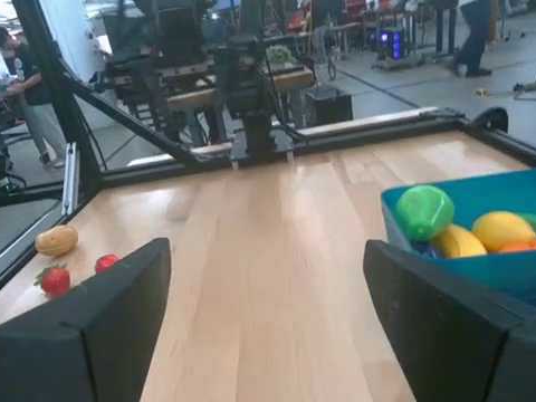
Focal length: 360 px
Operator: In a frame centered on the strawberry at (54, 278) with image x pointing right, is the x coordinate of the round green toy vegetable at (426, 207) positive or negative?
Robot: Positive.
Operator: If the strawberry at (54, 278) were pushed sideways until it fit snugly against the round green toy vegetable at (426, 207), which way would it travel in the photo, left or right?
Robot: Right.
